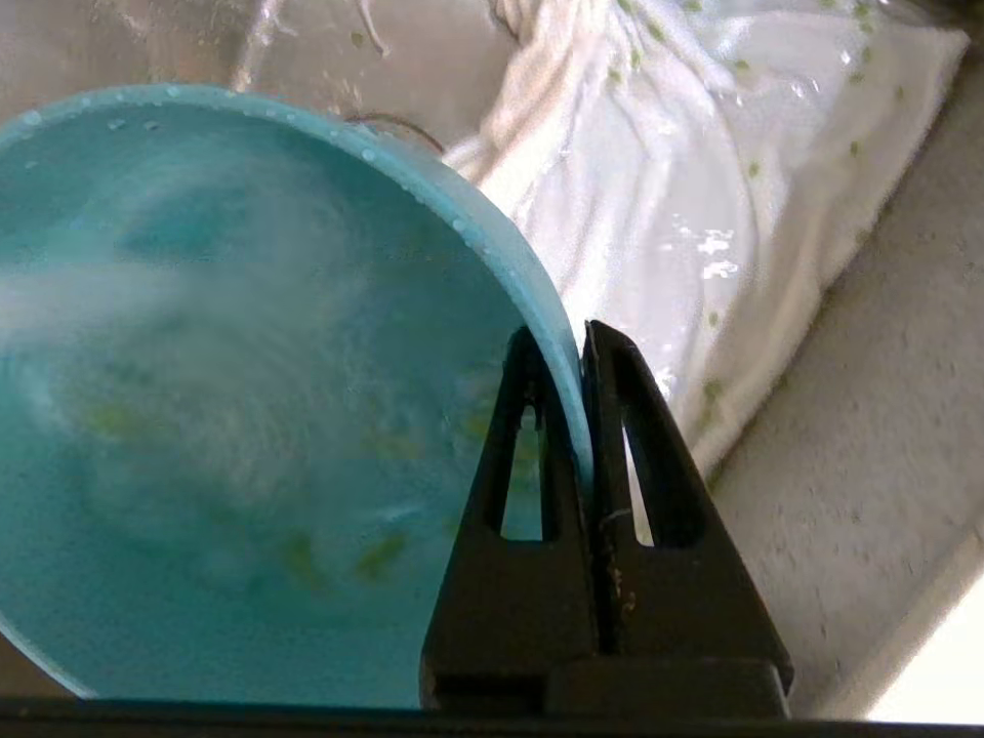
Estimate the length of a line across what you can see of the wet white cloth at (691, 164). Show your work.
Actual size ≈ 23.8 cm
Opposite edges: (516, 56), (848, 261)
Size in pixels = √((848 − 516)² + (261 − 56)²) = 390 px
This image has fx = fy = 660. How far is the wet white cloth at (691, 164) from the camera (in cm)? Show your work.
Distance from the camera = focal length × actual size ÷ size in pixels = 660 × 23.8 ÷ 390 = 40.3 cm
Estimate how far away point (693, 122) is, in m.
0.396
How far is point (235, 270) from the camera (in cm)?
14.8
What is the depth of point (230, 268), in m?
0.147
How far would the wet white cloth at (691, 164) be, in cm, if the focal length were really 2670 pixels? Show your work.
Distance from the camera = focal length × actual size ÷ size in pixels = 2670 × 23.8 ÷ 390 = 162.9 cm
